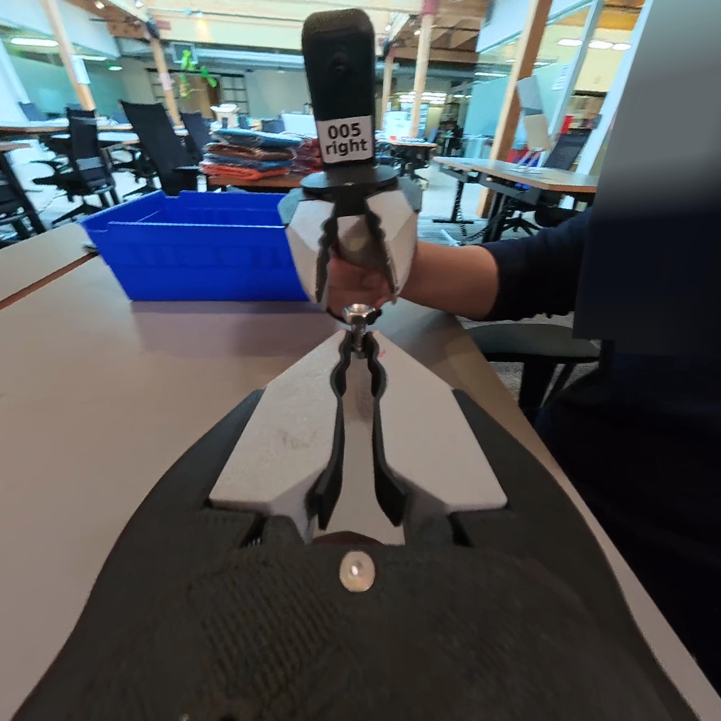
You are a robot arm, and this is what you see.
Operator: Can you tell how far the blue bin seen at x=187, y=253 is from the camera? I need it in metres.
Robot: 0.369 metres
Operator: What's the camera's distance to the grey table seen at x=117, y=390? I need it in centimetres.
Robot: 27.6 centimetres
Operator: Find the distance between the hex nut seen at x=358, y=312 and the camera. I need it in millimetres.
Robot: 137 millimetres
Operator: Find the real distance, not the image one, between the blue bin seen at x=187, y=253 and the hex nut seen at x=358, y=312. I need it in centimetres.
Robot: 33.1 centimetres
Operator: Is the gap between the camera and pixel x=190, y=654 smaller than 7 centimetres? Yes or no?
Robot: yes
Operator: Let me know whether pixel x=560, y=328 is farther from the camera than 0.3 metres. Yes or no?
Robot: yes
